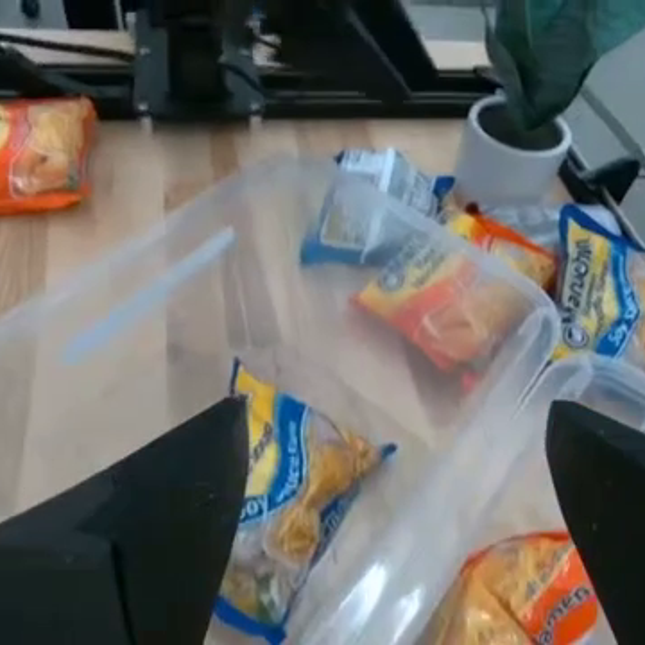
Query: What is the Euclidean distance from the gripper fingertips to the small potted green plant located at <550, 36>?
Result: Around 0.42 meters, I'd say.
